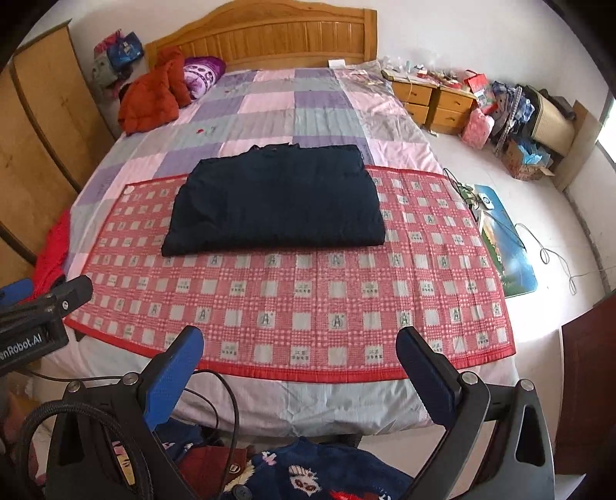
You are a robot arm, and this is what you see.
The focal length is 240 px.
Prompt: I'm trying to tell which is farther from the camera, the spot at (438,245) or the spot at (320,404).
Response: spot at (438,245)

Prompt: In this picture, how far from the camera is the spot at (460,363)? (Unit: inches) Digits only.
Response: 18.0

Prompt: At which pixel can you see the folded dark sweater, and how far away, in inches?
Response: (275,203), 25.7 inches

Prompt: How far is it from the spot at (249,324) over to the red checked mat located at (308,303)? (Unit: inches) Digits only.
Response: 5.7

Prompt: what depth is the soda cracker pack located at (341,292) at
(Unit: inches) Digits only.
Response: no soda cracker pack visible

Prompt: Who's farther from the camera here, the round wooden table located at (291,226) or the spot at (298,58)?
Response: not in this picture

